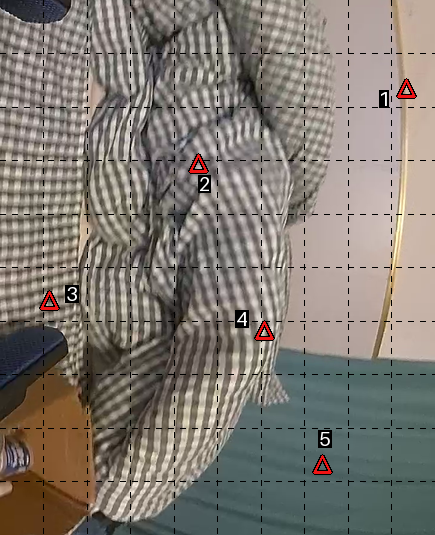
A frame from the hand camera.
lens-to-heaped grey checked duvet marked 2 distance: 50.4 centimeters.
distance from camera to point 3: 54.1 centimeters.
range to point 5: 164.4 centimeters.
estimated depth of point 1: 109.7 centimeters.
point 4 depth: 51.1 centimeters.
